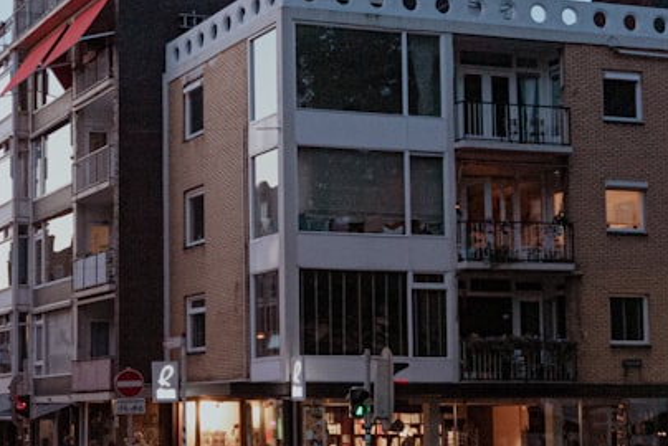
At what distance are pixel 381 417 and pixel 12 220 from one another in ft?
79.0

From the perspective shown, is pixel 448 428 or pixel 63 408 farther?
pixel 63 408

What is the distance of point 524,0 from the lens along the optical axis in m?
35.6

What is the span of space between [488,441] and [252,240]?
23.3 feet

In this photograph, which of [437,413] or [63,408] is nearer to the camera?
[437,413]

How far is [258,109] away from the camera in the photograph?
3416cm

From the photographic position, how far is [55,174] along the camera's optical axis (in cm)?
4450

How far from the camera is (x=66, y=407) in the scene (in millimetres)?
43229

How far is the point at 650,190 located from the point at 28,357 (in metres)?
20.4

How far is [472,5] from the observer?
1380 inches

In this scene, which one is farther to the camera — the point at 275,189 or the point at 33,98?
the point at 33,98

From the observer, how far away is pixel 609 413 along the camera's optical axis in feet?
114

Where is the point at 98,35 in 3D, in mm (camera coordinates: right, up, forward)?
(-6280, 4995, 39893)

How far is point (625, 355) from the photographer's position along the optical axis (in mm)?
35156

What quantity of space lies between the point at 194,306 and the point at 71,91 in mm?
9030

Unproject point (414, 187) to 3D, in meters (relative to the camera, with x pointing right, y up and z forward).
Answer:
(1.80, 0.80, 33.93)

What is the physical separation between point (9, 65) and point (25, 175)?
3905 mm

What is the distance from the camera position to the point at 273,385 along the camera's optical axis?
32386 mm

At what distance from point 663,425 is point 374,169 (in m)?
9.18

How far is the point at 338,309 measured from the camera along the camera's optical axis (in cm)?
3291

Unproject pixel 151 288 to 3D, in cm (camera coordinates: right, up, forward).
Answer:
(-479, -171, 3904)
